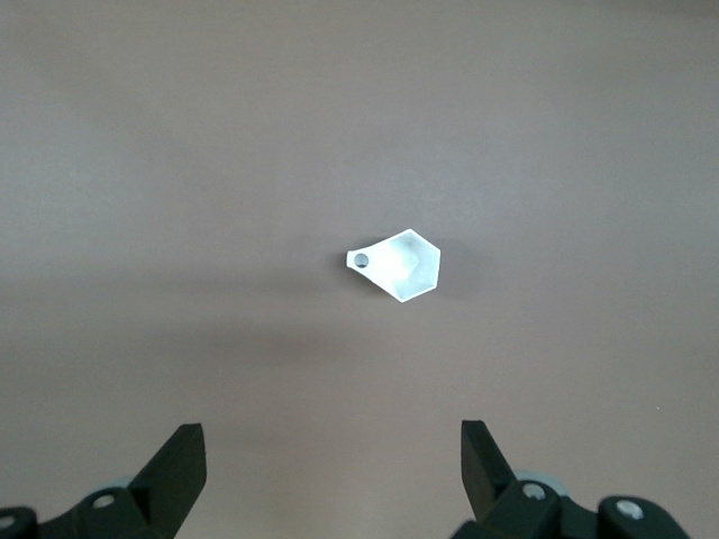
Calculate the distance from the cup at (x=401, y=264) to the point at (x=189, y=198). Reply in plain English. Answer: The 3D distance between the cup at (x=401, y=264) and the point at (x=189, y=198) comes to 12.1 inches.
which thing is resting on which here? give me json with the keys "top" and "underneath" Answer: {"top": "white angular object", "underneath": "greyish-brown surface"}
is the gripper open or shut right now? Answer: it's open, with its two fingers spread well apart.
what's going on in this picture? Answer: a small white angular object with a round hole at one end sits on a plain greyish-brown surface, with two black gripper fingers at the bottom edge.
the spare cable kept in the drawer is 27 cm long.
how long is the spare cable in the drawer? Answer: the spare cable is 27 cm long.
